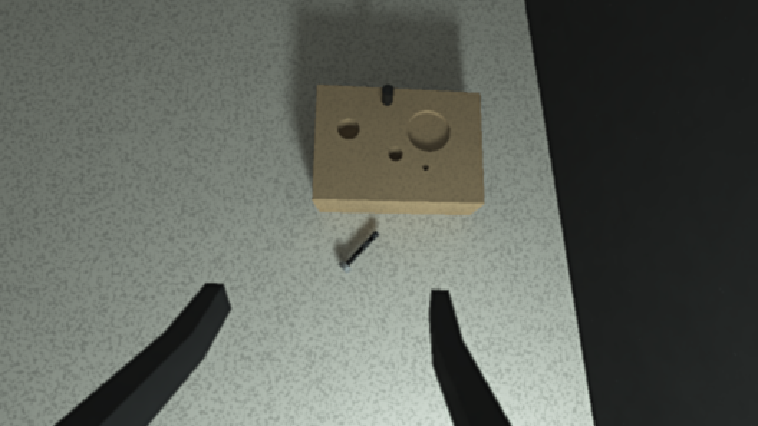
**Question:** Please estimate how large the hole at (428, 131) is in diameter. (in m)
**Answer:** 0.046 meters

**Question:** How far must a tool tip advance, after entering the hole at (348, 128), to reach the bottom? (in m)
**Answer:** 0.015 meters

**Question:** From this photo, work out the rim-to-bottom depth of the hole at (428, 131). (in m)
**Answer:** 0.005 meters

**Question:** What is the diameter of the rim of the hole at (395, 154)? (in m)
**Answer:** 0.015 meters

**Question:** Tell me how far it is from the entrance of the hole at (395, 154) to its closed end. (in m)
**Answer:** 0.014 meters

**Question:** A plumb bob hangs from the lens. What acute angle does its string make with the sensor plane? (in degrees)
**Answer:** 77 degrees

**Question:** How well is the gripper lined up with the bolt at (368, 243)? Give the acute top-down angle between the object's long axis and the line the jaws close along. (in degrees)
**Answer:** 50 degrees

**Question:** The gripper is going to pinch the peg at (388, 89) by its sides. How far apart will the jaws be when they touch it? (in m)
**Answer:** 0.012 meters

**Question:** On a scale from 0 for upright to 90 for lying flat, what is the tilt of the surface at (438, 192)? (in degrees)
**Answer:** 90 degrees

